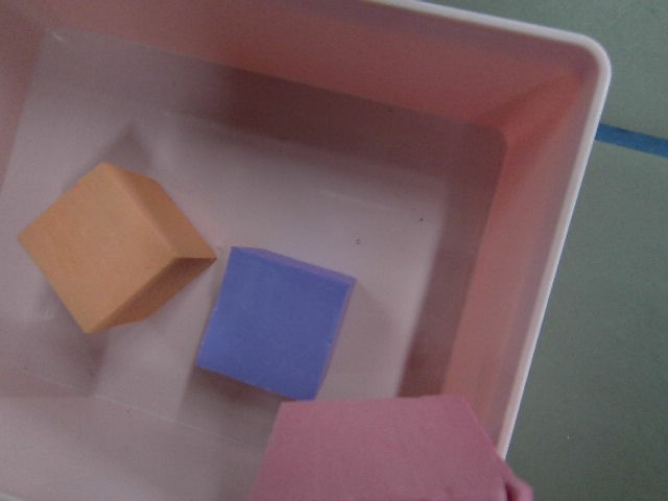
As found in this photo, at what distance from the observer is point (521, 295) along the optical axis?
7.78 inches

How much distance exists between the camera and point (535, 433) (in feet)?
0.916

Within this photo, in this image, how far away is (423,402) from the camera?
141 mm

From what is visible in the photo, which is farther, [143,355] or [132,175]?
[143,355]

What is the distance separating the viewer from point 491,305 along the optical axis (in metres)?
0.234

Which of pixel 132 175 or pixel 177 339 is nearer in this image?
pixel 132 175

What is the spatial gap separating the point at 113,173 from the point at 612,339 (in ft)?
0.940

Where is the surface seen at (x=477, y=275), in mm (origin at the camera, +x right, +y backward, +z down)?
(80, -273, 15)

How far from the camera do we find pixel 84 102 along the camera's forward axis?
1.006 feet

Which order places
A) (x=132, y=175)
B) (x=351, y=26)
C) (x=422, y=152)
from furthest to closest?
(x=422, y=152)
(x=132, y=175)
(x=351, y=26)

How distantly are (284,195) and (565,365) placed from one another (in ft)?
0.631

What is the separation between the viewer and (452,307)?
28.2cm

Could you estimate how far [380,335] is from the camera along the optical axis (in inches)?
11.27

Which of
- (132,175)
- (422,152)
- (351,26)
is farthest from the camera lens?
(422,152)

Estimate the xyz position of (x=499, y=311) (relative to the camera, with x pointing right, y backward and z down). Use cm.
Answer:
(7.5, -21.9, 2.8)

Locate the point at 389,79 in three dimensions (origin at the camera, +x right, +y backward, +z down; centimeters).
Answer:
(2.9, -25.7, -9.0)

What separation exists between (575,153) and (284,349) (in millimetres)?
150

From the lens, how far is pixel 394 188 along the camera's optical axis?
287 millimetres

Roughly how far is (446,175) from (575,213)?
0.077 m

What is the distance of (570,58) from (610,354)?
17.3 cm

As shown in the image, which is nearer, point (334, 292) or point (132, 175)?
point (334, 292)

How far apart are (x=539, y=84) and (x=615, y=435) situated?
203 millimetres

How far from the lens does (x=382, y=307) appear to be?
0.286 meters
